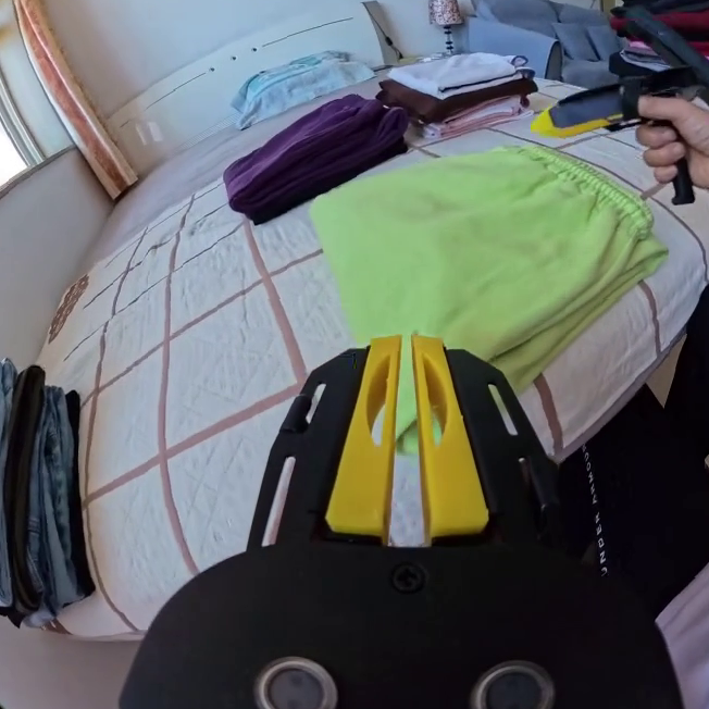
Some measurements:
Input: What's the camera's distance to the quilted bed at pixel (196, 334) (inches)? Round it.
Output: ~17 in
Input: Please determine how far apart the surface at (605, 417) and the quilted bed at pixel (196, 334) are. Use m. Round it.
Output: ~0.56 m
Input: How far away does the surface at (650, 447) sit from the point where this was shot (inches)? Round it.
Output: ~11 in
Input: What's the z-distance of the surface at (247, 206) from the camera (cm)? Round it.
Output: ~52 cm
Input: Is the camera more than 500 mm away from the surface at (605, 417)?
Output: no
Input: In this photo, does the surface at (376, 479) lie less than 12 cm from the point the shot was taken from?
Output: yes
